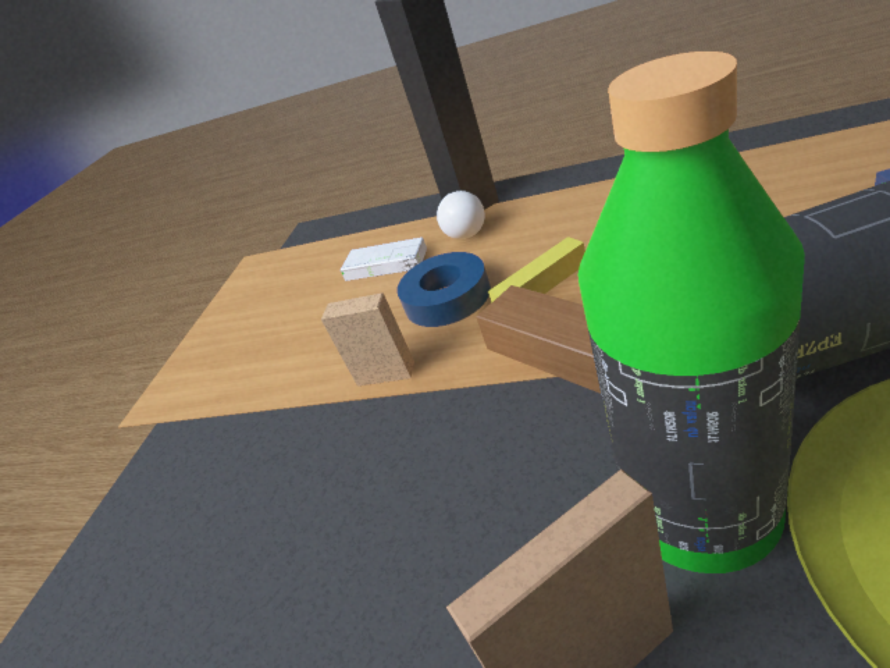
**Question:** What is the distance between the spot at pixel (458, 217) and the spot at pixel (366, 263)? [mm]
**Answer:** 87

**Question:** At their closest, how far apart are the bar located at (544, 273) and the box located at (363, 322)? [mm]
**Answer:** 67

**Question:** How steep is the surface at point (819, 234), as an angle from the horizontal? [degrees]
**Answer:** 11

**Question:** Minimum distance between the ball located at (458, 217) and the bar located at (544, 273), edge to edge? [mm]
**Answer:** 87

